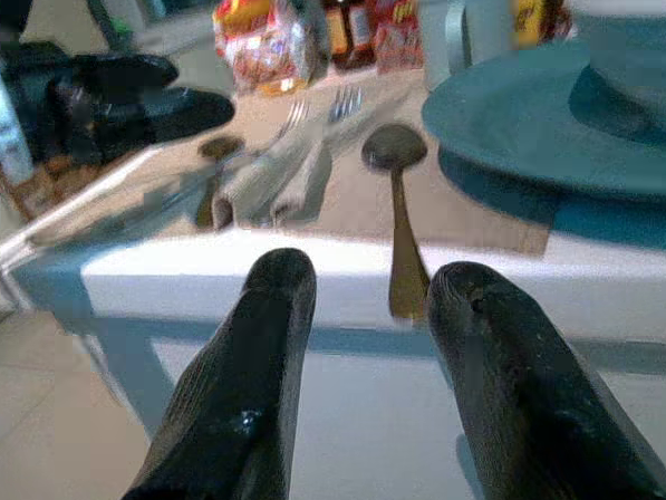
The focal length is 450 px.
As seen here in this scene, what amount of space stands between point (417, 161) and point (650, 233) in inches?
4.99

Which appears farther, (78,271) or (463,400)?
(78,271)

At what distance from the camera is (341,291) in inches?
7.95

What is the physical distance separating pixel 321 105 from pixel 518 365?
40.5cm

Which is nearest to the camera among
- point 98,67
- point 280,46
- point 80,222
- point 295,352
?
point 295,352

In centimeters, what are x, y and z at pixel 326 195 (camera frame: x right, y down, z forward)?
(-0.4, -3.1, 25.8)

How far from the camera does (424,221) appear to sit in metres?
0.209

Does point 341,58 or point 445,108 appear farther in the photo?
point 341,58

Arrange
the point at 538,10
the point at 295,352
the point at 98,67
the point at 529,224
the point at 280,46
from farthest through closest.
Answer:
1. the point at 280,46
2. the point at 538,10
3. the point at 98,67
4. the point at 529,224
5. the point at 295,352

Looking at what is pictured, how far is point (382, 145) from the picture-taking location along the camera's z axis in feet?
0.941

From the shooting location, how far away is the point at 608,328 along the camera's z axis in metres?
0.172

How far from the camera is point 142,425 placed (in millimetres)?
401

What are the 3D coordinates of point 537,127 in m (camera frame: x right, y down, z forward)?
(0.111, -0.067, 0.242)

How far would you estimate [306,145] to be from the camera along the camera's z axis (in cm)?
34.6

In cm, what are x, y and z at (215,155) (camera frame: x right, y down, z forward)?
(-10.2, -8.2, 39.1)

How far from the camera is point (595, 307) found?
16.8 cm

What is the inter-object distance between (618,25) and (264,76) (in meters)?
0.410

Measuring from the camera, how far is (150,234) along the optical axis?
28.7 cm

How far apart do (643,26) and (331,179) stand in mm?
166

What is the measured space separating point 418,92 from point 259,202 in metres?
0.190

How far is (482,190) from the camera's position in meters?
0.216

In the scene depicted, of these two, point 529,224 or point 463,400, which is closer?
point 463,400

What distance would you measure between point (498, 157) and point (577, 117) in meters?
0.108
